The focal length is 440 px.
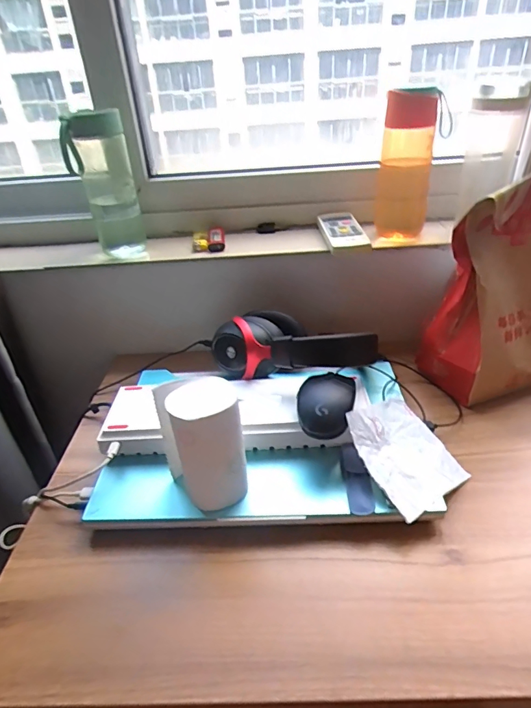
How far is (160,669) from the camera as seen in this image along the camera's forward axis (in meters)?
0.34

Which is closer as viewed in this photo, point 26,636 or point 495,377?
point 26,636

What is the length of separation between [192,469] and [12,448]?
370 millimetres

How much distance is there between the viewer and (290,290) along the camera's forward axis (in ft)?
2.26

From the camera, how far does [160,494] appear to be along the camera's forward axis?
454 mm

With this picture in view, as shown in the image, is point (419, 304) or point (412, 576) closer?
point (412, 576)

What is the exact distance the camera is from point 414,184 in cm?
61.2

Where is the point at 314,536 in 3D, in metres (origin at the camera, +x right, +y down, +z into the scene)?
(0.048, 0.179, 0.430)

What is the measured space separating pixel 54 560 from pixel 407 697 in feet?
1.07

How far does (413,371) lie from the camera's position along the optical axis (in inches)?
25.26

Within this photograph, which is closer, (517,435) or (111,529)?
(111,529)

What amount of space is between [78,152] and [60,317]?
0.762 ft

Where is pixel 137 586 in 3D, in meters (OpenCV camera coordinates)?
(-0.116, 0.210, 0.397)

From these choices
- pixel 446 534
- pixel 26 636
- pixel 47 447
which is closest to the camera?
pixel 26 636

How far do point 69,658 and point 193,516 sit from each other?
0.14 metres

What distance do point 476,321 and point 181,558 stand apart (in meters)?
0.43

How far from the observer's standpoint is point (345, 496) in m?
0.44

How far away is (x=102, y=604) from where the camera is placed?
0.38m

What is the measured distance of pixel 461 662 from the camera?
33.5 centimetres

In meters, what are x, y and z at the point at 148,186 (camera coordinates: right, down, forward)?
(-0.186, -0.266, 0.700)

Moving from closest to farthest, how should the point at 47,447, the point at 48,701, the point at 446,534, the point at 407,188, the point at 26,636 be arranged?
the point at 48,701
the point at 26,636
the point at 446,534
the point at 407,188
the point at 47,447

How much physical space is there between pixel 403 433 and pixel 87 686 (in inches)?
14.50

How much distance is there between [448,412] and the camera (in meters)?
0.56
